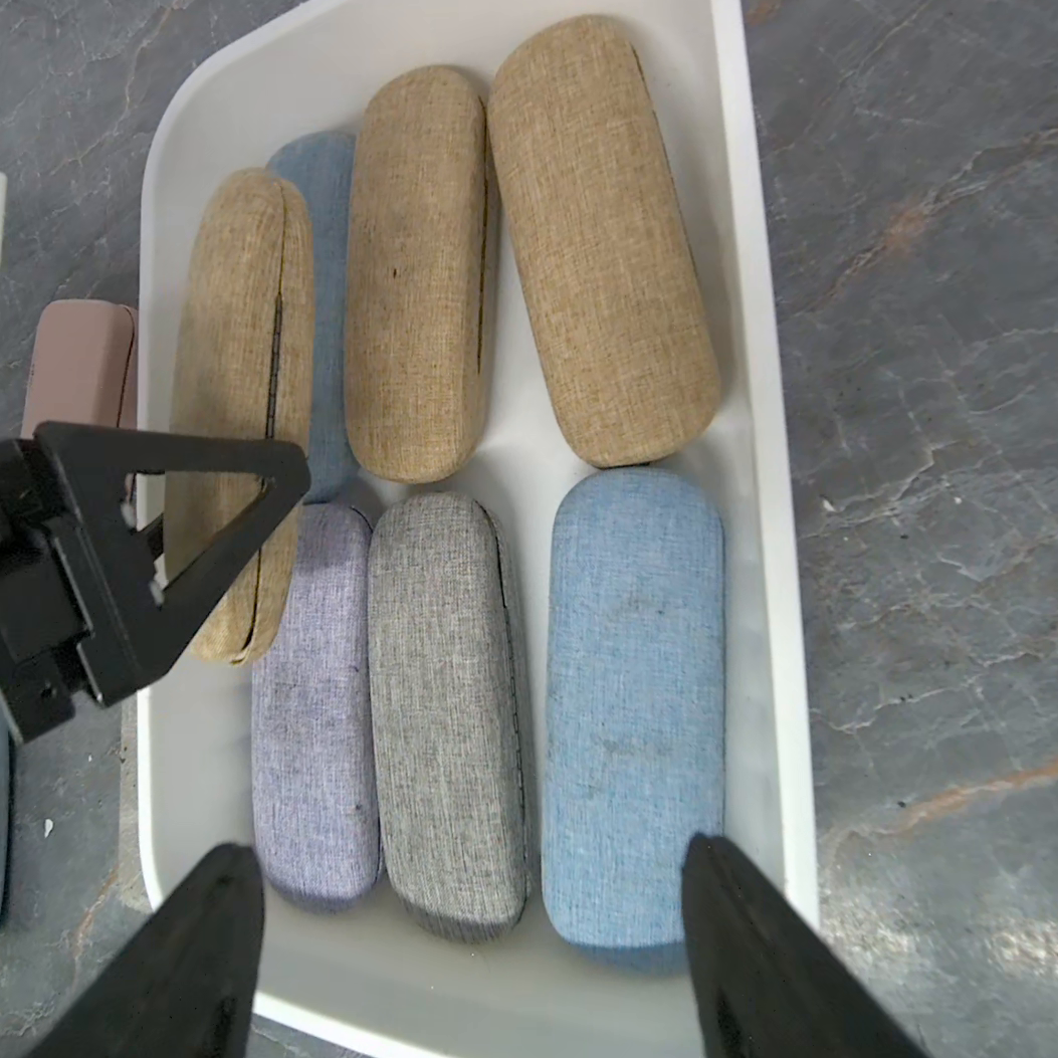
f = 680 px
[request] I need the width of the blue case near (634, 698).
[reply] 5.8 centimeters
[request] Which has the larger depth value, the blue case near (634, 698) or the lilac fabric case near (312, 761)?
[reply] The lilac fabric case
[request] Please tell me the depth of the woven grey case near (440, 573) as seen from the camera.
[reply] 25.5 centimeters
